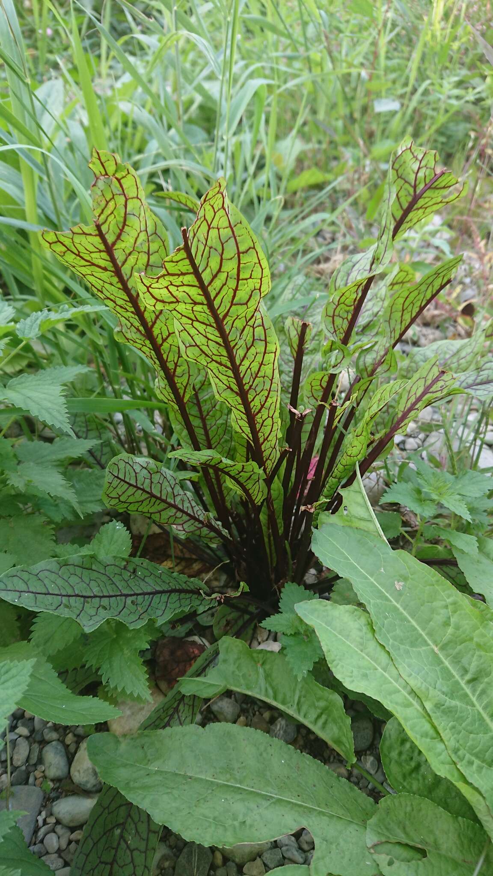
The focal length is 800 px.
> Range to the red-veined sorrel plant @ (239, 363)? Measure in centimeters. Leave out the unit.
52.2
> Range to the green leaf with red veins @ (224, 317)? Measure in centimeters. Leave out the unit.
50.0
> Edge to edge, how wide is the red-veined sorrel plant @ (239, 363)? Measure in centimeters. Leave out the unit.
28.9
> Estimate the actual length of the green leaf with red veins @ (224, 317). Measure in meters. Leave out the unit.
0.174
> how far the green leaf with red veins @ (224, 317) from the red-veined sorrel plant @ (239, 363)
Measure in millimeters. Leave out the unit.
36
